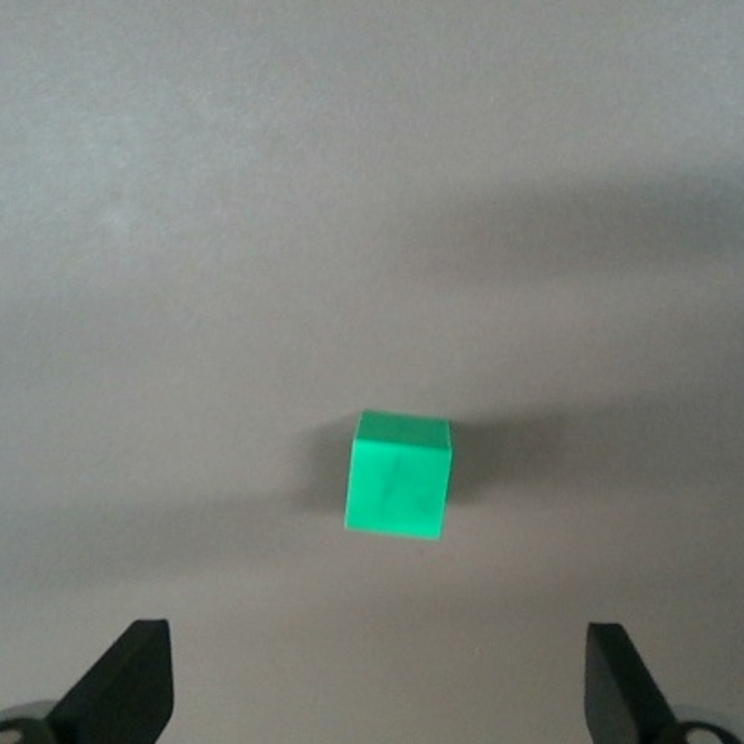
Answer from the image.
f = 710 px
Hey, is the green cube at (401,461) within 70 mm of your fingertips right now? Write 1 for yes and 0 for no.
0

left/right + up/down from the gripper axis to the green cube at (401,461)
2 mm right, then 35 mm up

